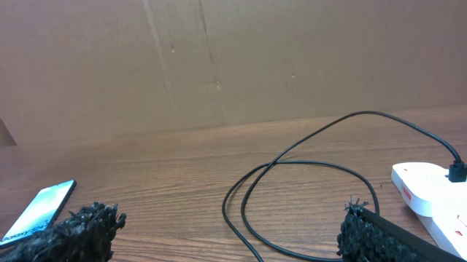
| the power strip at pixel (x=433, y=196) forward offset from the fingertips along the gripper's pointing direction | 13.3 cm. |
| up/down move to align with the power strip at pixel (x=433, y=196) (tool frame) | Down: 10.1 cm. |
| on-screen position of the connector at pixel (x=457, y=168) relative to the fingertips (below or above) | Above. |
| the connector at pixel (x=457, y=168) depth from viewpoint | 24.9 cm. |
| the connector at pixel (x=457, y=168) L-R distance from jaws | Right: 24.0 cm. |
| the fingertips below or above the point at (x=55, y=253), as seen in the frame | Above. |
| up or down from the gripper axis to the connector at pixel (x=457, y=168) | Down. |
